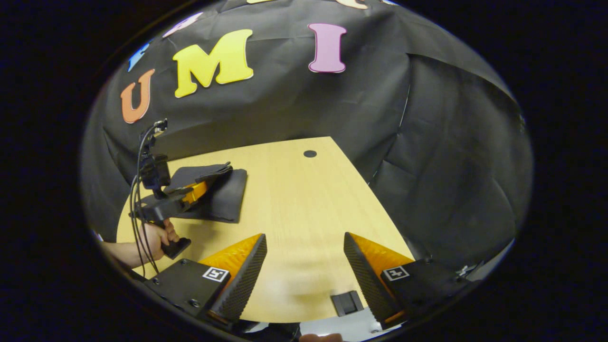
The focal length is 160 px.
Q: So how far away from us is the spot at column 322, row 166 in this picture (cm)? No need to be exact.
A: 55 cm.
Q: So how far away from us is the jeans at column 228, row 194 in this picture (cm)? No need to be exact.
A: 42 cm.
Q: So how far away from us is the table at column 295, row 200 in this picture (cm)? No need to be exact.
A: 43 cm.
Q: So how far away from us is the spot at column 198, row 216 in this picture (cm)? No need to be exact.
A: 36 cm.
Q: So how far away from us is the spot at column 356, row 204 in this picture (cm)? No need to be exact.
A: 40 cm.
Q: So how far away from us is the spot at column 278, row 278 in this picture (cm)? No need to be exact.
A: 25 cm.
